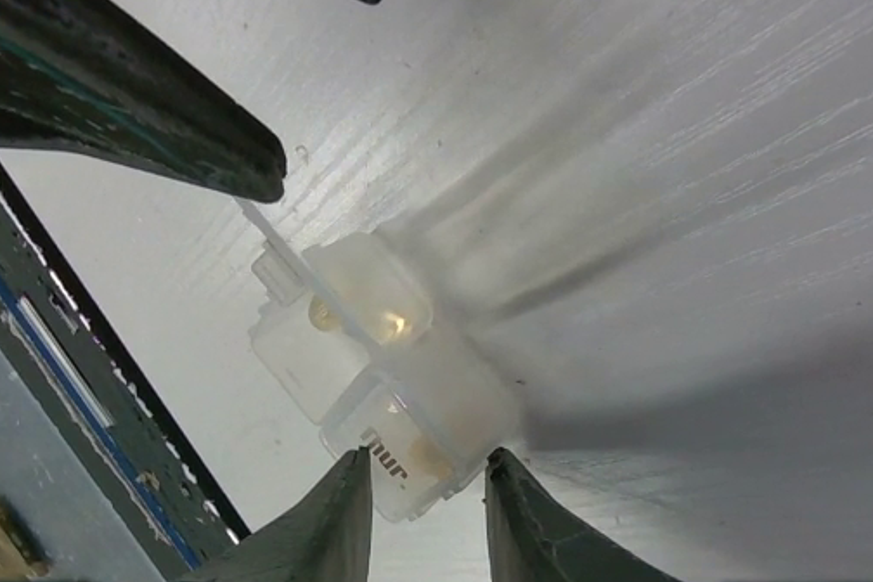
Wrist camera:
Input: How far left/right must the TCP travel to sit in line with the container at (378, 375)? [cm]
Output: left 1.0 cm
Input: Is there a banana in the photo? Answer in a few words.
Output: No, there isn't.
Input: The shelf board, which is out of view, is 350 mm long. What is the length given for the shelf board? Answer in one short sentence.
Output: The shelf board is 350 mm long.
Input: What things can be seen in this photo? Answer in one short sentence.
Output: A translucent pill box with one lid open, dark gripper fingers, a dark rounded object and a dark-edged item with a blue stripe are on or above a pale surface.
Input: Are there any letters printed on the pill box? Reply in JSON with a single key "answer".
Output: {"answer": "yes"}
